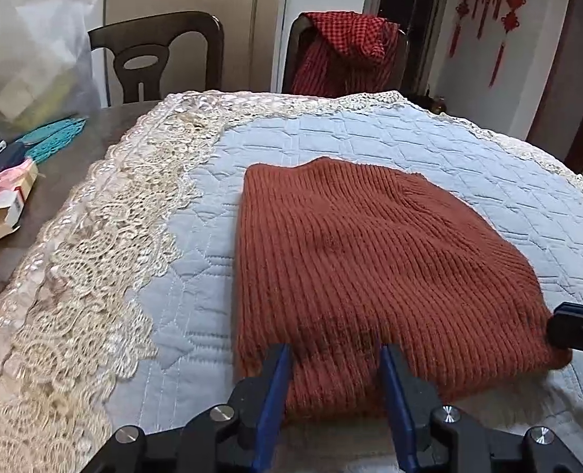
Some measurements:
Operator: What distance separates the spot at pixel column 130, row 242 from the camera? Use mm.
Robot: 223 mm
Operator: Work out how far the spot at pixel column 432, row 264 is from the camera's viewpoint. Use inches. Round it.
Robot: 6 in
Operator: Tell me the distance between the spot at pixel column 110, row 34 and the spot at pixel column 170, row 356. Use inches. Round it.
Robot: 30 in
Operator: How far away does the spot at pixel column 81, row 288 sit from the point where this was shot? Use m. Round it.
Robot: 0.19 m
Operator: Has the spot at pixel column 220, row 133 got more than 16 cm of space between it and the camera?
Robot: yes
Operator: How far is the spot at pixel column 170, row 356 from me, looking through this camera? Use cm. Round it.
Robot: 15 cm
